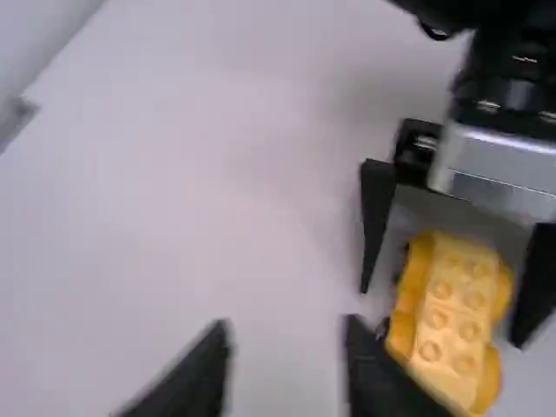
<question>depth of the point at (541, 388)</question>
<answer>About 0.191 m.</answer>
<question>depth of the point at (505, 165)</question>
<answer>About 0.114 m.</answer>
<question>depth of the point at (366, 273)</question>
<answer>About 0.201 m.</answer>
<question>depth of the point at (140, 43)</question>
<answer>About 0.339 m.</answer>
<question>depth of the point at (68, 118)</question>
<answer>About 0.305 m.</answer>
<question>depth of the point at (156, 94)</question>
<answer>About 0.307 m.</answer>
